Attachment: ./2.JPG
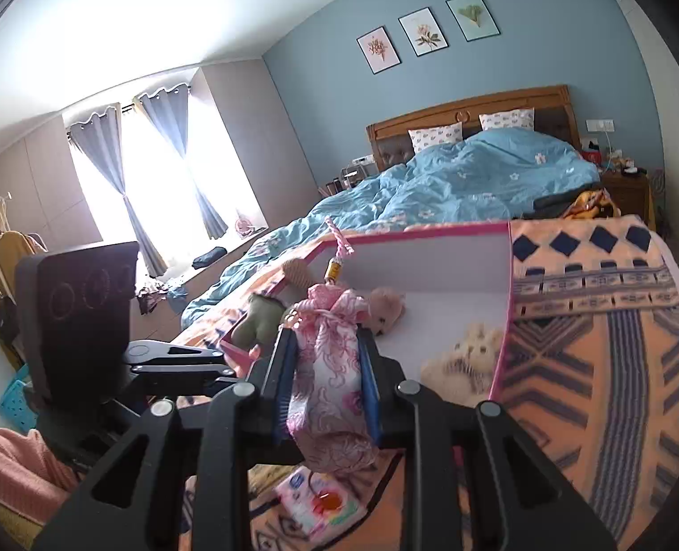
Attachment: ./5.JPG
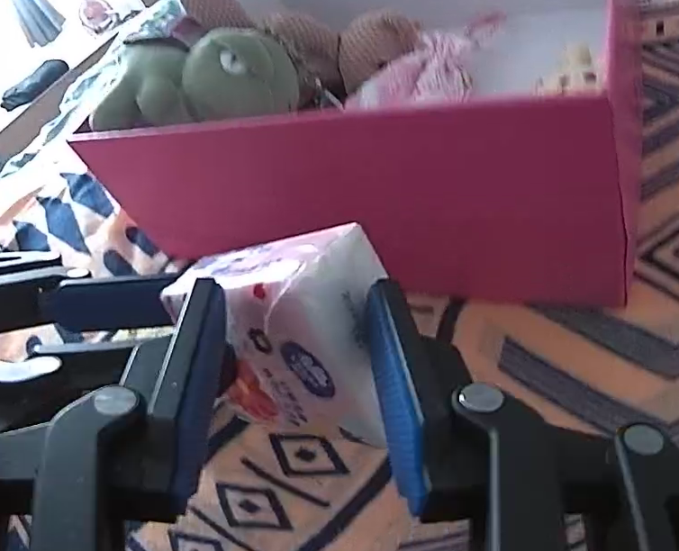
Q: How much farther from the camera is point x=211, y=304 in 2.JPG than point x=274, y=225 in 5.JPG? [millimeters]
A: 826 mm
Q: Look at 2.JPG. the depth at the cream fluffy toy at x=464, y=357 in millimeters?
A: 231 mm
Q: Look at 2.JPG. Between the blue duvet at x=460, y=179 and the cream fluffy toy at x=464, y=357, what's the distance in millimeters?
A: 1131 mm
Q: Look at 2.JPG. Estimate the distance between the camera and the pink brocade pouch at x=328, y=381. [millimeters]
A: 98 mm
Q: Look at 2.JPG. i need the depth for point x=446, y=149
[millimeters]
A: 1570 mm
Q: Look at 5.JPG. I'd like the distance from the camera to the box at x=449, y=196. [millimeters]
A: 179 mm
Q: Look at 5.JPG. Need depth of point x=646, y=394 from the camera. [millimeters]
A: 174 mm
